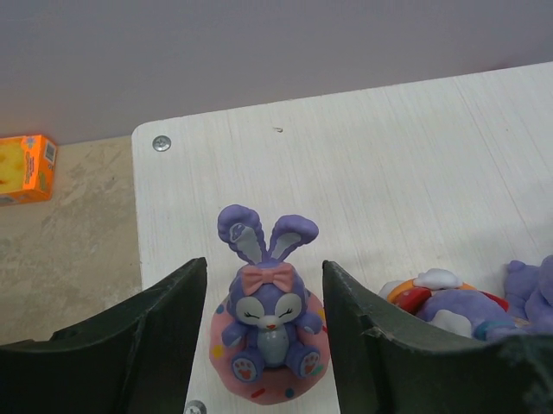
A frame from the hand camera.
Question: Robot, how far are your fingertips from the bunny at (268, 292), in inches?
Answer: 0.5

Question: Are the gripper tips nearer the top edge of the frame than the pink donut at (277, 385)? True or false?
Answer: True.

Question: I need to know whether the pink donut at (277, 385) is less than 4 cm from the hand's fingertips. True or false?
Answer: False.

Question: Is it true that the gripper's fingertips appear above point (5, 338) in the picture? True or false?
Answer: True.

